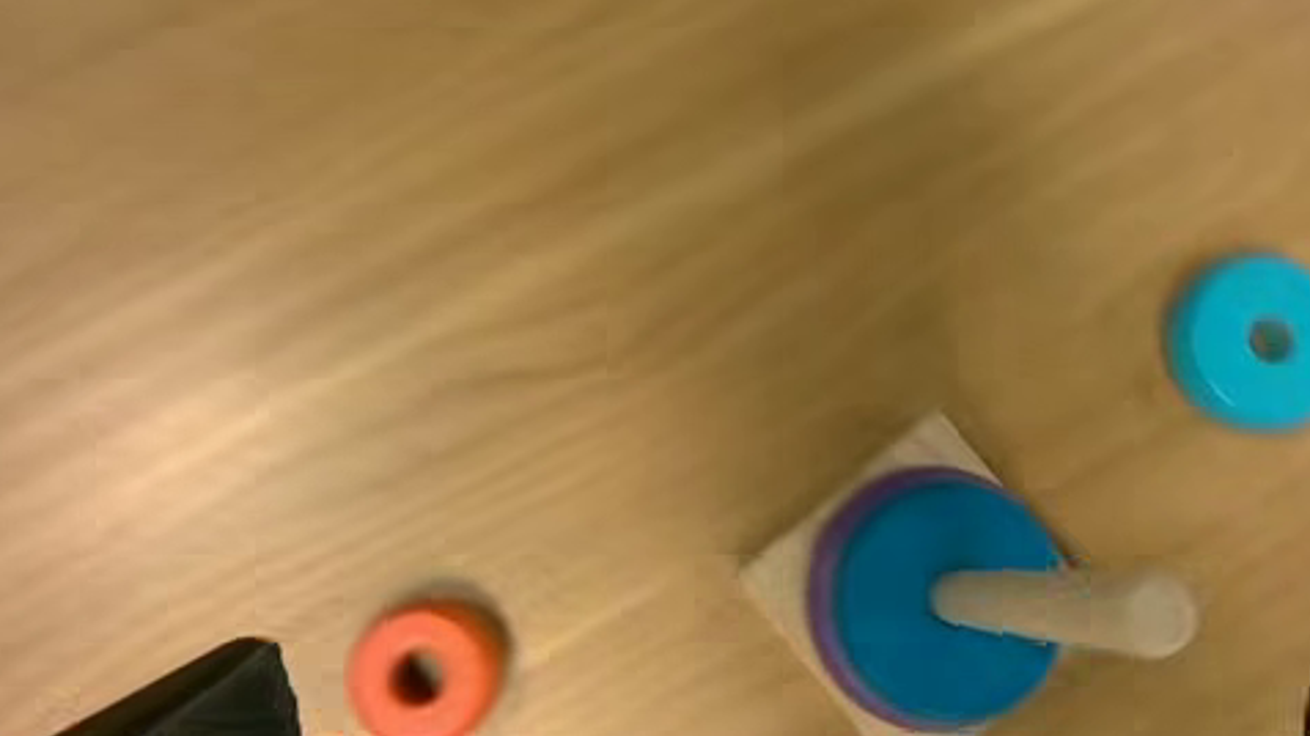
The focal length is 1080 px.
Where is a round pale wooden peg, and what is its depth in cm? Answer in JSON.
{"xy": [1099, 611], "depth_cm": 18.7}
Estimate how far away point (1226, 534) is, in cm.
36.9
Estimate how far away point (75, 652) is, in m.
0.319
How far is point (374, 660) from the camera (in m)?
0.311
